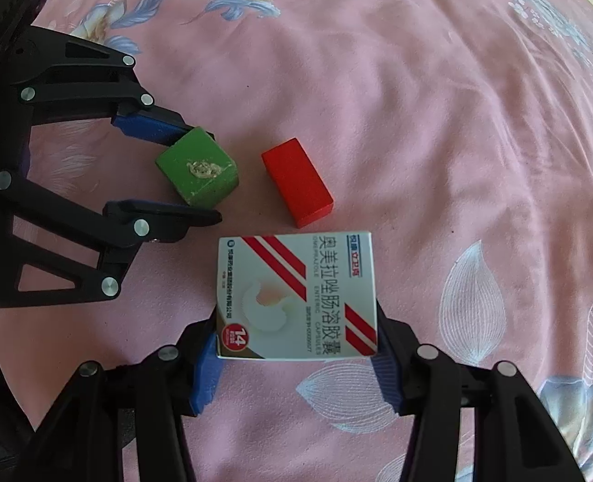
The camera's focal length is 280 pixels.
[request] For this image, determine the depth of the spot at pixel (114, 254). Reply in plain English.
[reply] The distance between the camera and the spot at pixel (114, 254) comes out to 3.6 in.
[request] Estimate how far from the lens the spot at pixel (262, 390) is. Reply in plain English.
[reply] From where the picture was taken, the spot at pixel (262, 390) is about 4.8 in away.
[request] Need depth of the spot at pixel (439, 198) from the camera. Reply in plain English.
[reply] The spot at pixel (439, 198) appears at a camera distance of 5.6 in.
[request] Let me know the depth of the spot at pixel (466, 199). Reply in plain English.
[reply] The depth of the spot at pixel (466, 199) is 5.5 in.
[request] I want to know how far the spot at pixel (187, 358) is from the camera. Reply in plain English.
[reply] Along the camera's viewing axis, the spot at pixel (187, 358) is 2.9 in out.
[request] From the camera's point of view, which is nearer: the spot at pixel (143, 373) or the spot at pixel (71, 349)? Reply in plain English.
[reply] Comparing how far the spot at pixel (143, 373) and the spot at pixel (71, 349) are from the camera, the nearer is the spot at pixel (143, 373).
